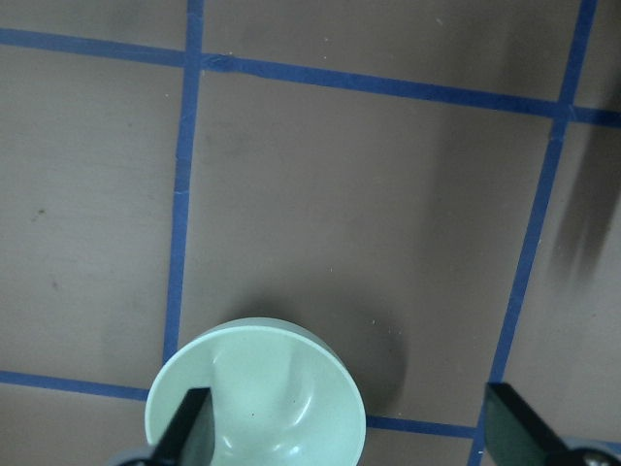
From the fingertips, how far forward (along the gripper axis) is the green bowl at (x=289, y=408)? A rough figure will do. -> 16 cm
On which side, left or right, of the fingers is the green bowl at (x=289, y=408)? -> Left
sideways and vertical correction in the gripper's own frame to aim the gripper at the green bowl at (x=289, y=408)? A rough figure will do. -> 3 cm to the left; 9 cm down
